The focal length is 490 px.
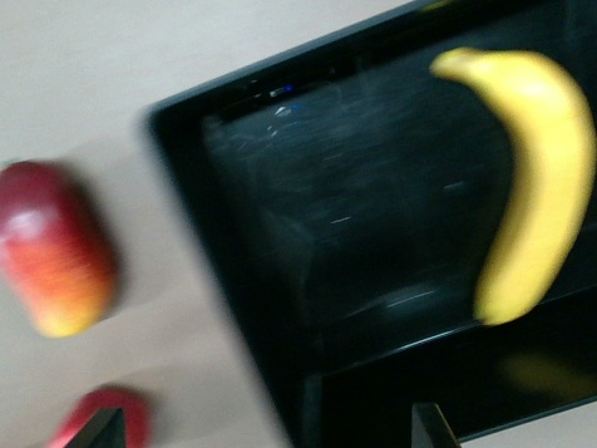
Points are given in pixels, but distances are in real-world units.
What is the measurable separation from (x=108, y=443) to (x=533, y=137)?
0.938ft

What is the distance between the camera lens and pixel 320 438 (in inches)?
12.69

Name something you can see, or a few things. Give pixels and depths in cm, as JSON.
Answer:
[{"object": "black box", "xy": [275, 340], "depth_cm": 32.8}]

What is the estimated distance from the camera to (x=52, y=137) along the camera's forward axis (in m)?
0.332

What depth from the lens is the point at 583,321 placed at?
0.334m

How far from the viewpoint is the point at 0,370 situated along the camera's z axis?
0.382 meters

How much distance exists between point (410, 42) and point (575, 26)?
0.351 ft

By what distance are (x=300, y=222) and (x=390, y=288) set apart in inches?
3.33

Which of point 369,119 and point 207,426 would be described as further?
point 207,426

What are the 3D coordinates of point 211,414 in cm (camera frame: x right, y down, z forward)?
(-7.1, 15.6, 39.5)

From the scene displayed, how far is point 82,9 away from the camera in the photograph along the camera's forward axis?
31.0cm

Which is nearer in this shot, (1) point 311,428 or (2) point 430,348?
(1) point 311,428

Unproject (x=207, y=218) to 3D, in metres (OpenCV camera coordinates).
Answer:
(-0.052, -0.003, 0.281)

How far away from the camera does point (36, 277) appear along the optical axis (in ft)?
0.990

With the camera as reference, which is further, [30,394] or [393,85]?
[30,394]

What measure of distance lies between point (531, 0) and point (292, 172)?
0.188m

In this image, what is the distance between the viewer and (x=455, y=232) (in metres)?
0.351

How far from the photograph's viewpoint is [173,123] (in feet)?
0.890
